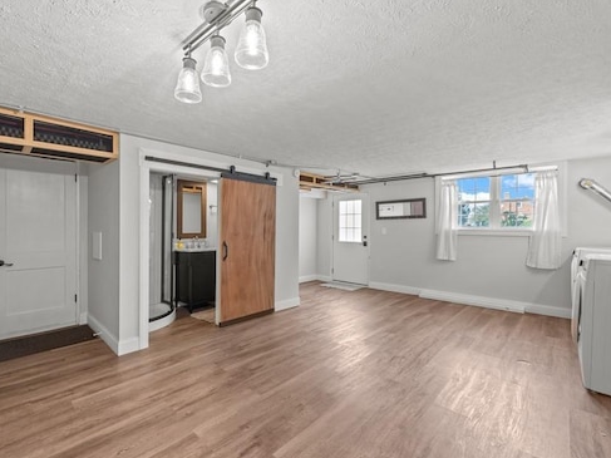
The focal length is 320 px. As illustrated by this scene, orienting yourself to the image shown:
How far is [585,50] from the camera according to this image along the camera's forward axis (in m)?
1.93

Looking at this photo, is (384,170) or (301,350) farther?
(384,170)

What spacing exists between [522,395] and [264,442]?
6.81ft

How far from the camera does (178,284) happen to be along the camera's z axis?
486 cm

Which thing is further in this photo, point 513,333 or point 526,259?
point 526,259

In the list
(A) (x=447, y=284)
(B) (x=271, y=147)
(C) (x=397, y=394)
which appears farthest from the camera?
(A) (x=447, y=284)

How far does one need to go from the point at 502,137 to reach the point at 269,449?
3722mm

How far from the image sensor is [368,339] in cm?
381

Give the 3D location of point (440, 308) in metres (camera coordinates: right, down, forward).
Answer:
(2.14, 1.28, 5.40)

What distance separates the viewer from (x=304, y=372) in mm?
2868

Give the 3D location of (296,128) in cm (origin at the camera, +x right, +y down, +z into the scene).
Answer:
(-11, -99, 315)

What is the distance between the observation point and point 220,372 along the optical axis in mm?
2775

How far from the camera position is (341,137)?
11.5 feet

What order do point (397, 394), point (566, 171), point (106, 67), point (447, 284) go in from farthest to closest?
point (447, 284), point (566, 171), point (397, 394), point (106, 67)

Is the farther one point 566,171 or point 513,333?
point 566,171

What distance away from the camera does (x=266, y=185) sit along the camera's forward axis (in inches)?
185

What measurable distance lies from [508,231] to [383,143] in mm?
3041

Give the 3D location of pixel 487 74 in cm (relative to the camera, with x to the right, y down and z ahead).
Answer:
(113, -98, 216)

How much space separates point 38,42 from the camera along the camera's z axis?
5.01ft

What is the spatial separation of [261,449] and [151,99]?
8.24 ft

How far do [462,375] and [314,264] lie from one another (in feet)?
16.8

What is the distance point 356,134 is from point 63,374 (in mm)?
3595

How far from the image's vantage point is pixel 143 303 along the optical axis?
322 centimetres
